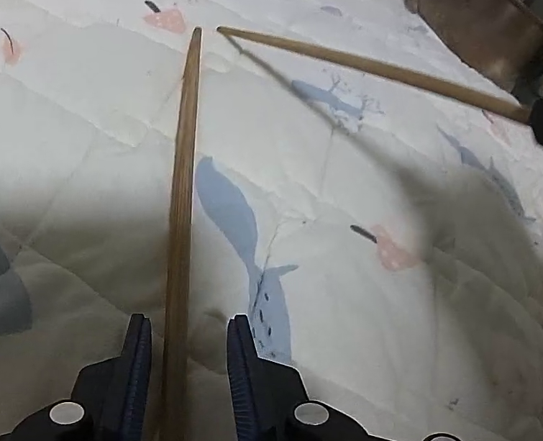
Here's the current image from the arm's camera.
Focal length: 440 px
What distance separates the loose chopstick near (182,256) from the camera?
145 millimetres
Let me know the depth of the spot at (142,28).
221 millimetres
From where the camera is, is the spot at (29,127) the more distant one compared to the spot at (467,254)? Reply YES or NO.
NO
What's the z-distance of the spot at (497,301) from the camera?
200 millimetres
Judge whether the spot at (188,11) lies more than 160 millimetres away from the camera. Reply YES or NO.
YES
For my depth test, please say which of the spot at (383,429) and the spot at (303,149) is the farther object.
the spot at (303,149)
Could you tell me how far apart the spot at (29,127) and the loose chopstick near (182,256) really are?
81 millimetres
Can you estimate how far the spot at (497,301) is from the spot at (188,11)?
240 millimetres
